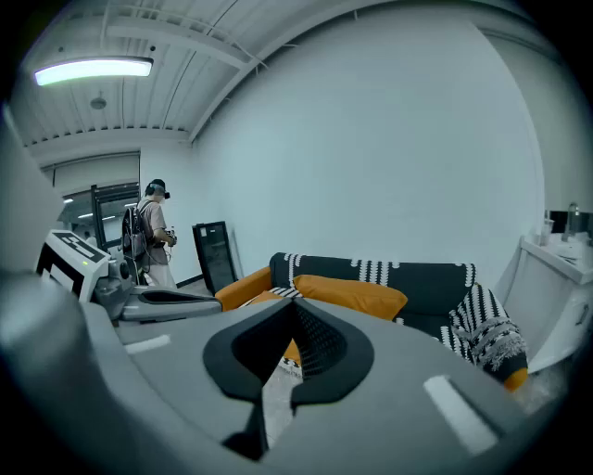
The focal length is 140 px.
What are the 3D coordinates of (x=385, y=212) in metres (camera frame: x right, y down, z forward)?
(0.561, -0.140, 0.779)

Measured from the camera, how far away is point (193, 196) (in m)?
2.313

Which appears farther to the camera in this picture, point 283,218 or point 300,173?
point 283,218

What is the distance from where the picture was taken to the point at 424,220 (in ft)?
2.125

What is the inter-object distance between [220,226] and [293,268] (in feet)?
3.893

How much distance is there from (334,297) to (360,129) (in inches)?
40.01

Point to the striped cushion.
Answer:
(485, 334)

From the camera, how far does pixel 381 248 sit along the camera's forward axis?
837mm

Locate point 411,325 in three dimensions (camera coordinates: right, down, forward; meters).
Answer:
(0.656, 0.505, 0.576)

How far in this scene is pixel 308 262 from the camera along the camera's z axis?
1.137 m

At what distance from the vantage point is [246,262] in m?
1.822

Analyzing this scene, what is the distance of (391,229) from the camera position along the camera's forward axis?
2.554 ft

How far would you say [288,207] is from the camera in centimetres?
122.6

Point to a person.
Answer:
[153,231]

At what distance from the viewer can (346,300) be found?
56.1 centimetres

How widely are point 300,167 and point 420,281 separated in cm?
115.9

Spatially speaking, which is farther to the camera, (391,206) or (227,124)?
(227,124)

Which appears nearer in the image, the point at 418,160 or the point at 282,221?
the point at 418,160

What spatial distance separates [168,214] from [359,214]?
295.8 centimetres
